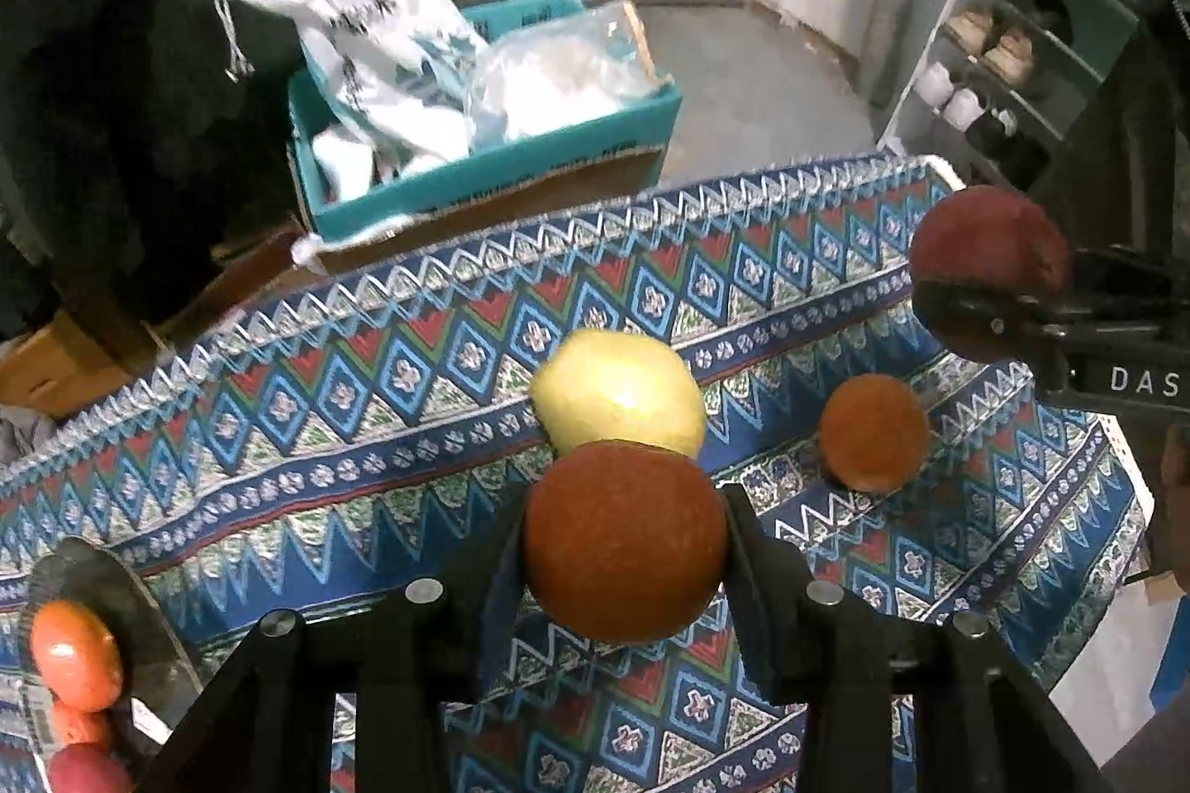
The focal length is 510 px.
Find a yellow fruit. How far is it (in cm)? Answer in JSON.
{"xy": [621, 398], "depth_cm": 20.6}
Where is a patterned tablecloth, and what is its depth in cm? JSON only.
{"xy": [294, 435], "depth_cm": 21.2}
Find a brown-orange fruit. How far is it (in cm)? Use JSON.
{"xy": [625, 538], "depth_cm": 8.7}
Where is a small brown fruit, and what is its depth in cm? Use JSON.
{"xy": [873, 431], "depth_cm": 22.7}
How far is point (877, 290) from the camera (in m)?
0.33
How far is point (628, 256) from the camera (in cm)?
28.8
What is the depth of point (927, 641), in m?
0.06
